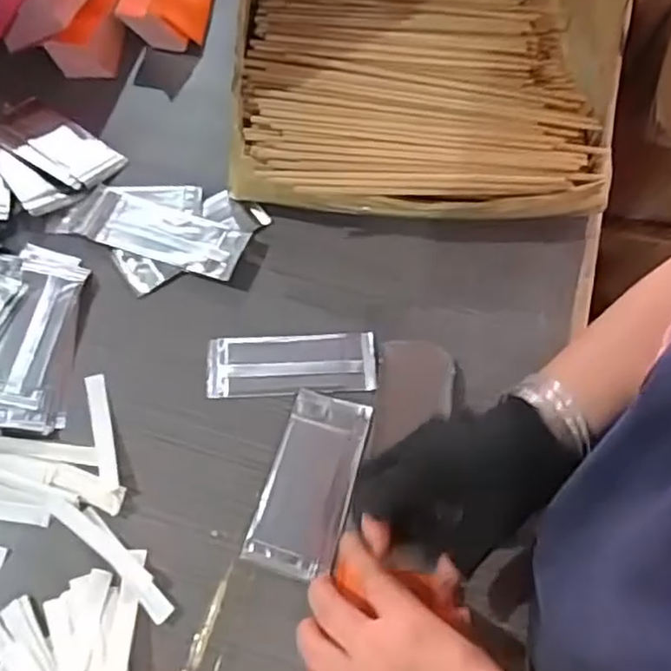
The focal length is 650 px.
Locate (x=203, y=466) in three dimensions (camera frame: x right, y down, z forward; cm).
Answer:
(-9.3, 9.2, 45.4)

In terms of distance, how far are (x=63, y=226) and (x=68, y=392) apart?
149mm

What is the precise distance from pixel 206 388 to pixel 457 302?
207 millimetres

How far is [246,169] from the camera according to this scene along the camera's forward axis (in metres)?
0.51

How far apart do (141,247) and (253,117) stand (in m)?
0.14

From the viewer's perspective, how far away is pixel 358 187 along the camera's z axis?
49.8cm

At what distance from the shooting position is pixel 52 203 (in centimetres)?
53.3

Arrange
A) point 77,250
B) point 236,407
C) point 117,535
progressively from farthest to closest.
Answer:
point 77,250 → point 236,407 → point 117,535

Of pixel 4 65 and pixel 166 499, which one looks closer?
pixel 166 499

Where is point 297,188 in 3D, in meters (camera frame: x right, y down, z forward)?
(-0.029, -0.113, 0.496)

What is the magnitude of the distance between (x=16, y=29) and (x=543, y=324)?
526 millimetres

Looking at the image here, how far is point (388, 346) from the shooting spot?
1.638ft

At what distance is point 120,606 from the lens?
408mm

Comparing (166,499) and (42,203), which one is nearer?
(166,499)

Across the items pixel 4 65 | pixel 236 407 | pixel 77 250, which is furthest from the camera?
pixel 4 65

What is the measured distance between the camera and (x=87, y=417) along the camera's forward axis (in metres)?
0.47

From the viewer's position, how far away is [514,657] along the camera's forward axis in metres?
0.41

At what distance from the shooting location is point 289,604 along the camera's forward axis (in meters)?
0.42

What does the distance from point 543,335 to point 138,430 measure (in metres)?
0.31

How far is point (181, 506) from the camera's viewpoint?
1.447ft

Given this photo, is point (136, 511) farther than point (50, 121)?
No

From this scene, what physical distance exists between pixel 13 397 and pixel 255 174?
9.44 inches

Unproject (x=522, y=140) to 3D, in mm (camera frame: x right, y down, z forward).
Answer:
(148, -155, 512)
